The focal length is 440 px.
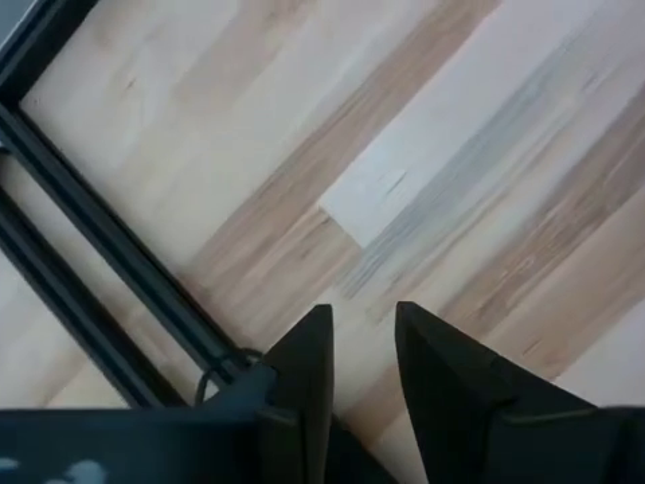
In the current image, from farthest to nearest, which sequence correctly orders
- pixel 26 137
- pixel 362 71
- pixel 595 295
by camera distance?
pixel 26 137 > pixel 362 71 > pixel 595 295

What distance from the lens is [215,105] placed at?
0.300m

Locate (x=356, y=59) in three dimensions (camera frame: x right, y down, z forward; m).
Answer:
(0.022, -0.117, 0.280)

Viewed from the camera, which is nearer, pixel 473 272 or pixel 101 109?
pixel 473 272

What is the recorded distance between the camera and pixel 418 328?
0.287 feet

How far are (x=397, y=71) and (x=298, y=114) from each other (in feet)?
0.223

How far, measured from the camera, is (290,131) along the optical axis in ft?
0.946

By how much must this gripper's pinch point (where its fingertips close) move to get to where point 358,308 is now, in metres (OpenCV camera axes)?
(0.012, 0.022, 0.166)

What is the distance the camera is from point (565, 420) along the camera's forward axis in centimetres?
4.2

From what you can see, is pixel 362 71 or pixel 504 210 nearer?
pixel 504 210

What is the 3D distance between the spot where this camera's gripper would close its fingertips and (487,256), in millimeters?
174

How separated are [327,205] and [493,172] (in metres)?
0.103

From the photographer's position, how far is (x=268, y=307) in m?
0.288

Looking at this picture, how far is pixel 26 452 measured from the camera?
3.6cm

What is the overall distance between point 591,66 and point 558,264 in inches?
4.57

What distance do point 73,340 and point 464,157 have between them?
0.301 meters

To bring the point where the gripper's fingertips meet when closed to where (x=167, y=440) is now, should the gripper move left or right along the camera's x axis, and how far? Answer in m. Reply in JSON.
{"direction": "left", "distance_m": 0.023}

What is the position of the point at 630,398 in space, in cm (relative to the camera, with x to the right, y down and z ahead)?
(17.2, 8.8, 24.0)

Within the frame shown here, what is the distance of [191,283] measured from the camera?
300 millimetres

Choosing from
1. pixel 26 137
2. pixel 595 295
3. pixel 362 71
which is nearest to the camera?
pixel 595 295

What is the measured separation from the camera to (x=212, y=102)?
0.301 metres

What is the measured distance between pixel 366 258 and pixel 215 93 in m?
0.154

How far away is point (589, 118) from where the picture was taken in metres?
0.250

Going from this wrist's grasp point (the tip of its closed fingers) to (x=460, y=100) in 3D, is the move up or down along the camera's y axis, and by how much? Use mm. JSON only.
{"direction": "up", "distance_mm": 107}

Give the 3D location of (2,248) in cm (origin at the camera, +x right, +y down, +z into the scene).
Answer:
(-23.0, 0.4, 30.9)

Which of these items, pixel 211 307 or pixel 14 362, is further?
pixel 14 362

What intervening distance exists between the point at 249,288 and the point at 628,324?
0.744 ft
